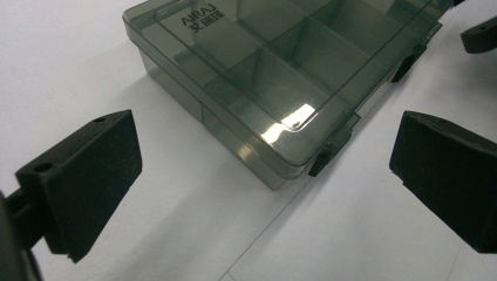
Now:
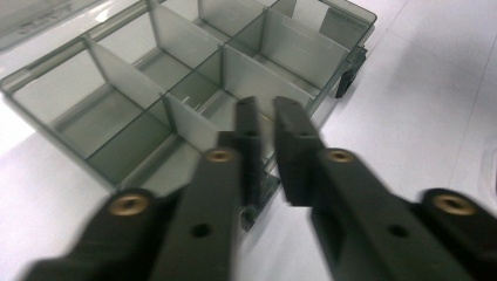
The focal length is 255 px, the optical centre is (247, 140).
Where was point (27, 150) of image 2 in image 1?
[127, 87]
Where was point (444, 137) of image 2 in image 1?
[492, 129]
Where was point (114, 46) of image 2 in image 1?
hidden
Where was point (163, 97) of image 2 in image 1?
[259, 51]
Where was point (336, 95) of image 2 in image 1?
[393, 79]
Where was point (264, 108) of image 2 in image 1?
[330, 80]
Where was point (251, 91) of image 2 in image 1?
[321, 63]
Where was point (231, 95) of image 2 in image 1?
[300, 66]
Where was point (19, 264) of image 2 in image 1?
hidden
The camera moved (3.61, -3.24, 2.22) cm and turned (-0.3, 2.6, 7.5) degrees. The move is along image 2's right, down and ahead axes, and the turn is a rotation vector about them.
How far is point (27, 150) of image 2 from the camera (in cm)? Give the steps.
In image 1: (127, 87)
Lens distortion: small
Corrected for the turn = (127, 87) rotated by (0.3, -2.6, -7.5) degrees = (106, 102)
Disparity in x = 106 - 27 = 79 px
Pixels from centre = 106 - 247 = -141 px
Depth = (focal length × move right - pixels from centre × move ahead) / disparity = (255 × 3.61 - (-141) × 2.22) / 79 = (920.55 - (-313.02)) / 79 = 1233.57 / 79 = 15.6 cm
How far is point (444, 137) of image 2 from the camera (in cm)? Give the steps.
In image 1: (492, 129)
Lens distortion: small
Corrected for the turn = (492, 129) rotated by (0.3, -2.6, -7.5) degrees = (467, 98)
Disparity in y = 98 - 137 = -39 px
Pixels from centre = 98 - 140 = -42 px
Depth = (focal length × move down - pixels from centre × move ahead) / disparity = (255 × (-3.24) - (-42) × 2.22) / (-39) = (-826.2 - (-93.24)) / (-39) = -732.96 / (-39) = 18.8 cm
